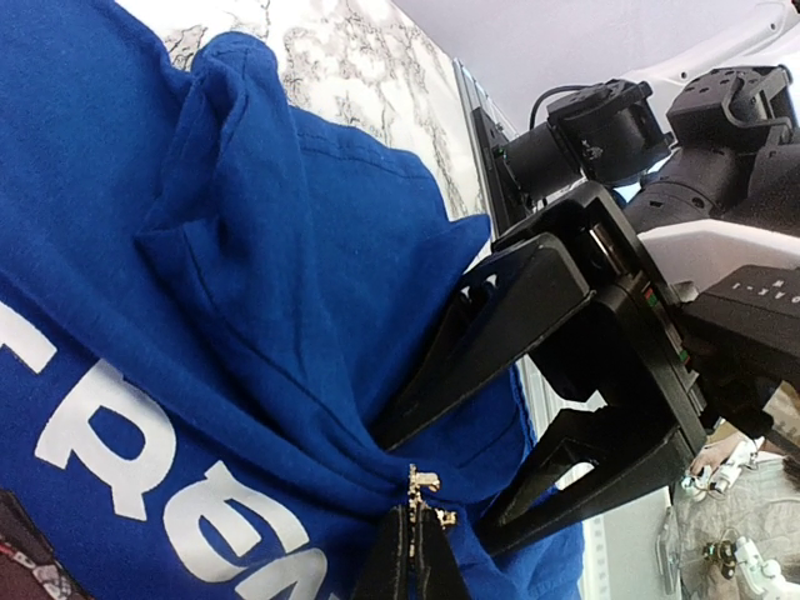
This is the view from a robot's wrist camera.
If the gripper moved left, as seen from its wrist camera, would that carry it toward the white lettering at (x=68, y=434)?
Yes

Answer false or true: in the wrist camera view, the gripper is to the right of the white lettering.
True

